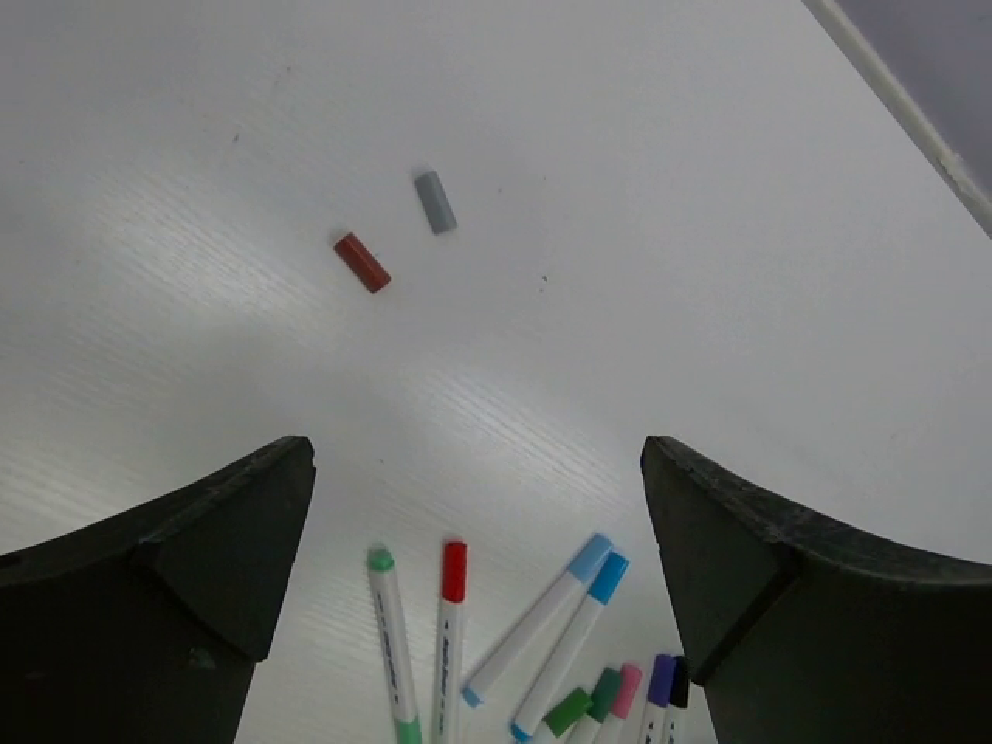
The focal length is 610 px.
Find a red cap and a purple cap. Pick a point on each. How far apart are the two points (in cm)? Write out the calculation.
Red cap: at (456, 551), depth ≈ 32.6 cm
Purple cap: at (662, 675), depth ≈ 38.7 cm
Difference across the image ≈ 16.1 cm
Depth difference = 38.7 − 32.6 = 6.1 cm
Total distance = √(difference across the image² + depth difference²) = √(16.1² + 6.1²) = 17.2 cm
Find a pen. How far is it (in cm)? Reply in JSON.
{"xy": [383, 580], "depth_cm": 31.1}
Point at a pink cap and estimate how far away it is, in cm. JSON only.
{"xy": [631, 673], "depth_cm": 37.9}
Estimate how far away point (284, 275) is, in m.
0.288
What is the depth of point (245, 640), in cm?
11.0
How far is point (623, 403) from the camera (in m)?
0.368
